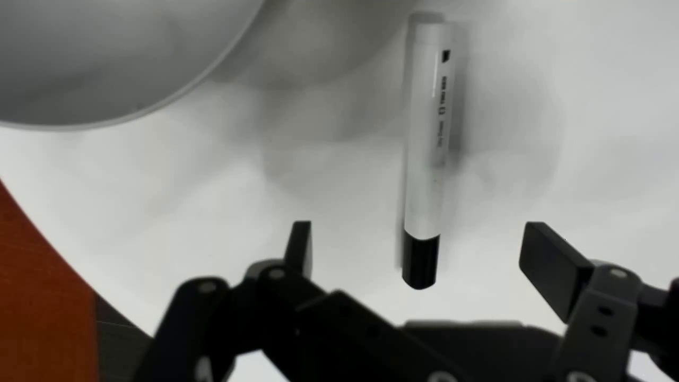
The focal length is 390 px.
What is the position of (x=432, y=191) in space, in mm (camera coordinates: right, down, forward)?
(48, 0, 210)

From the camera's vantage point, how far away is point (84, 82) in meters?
0.152

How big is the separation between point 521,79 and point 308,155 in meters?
0.111

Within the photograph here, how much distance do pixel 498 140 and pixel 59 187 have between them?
0.238m

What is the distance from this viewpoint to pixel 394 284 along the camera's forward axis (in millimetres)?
246

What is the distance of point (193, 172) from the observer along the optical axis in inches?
8.32

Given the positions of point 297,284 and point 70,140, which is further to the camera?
point 70,140

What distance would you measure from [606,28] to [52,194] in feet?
0.964

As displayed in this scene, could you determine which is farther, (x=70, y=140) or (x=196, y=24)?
(x=70, y=140)

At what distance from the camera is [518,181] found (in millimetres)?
212

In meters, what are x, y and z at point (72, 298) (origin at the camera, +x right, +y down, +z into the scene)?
(-0.813, 0.318, 1.172)

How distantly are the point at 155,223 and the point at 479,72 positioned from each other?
0.193 meters

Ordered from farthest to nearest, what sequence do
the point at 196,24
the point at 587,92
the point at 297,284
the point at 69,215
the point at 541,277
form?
the point at 69,215 > the point at 587,92 > the point at 196,24 > the point at 541,277 > the point at 297,284

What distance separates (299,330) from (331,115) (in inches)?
4.91

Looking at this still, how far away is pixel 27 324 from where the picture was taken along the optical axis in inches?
48.02

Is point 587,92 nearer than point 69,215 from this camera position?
Yes

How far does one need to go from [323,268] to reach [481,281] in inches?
3.91

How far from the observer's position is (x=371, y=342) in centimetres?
8.1

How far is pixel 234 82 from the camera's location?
0.189 metres

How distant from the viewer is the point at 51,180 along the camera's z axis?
0.213 metres

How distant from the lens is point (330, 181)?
21.4 centimetres

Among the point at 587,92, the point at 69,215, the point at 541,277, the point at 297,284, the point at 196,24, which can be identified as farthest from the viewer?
the point at 69,215

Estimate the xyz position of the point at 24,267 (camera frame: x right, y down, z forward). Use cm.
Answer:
(-91.5, 21.6, 112.1)
